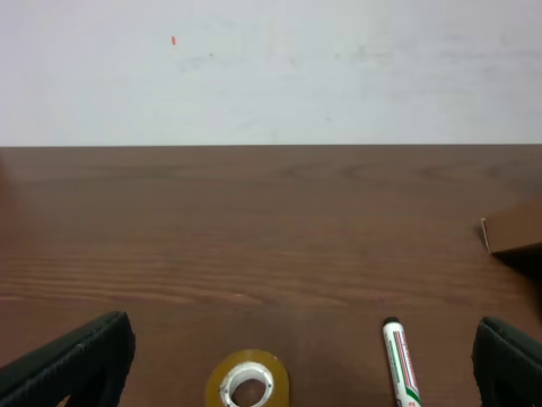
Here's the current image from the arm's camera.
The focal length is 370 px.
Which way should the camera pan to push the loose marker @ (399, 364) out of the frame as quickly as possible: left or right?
left

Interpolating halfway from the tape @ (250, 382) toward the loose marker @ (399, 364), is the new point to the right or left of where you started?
right

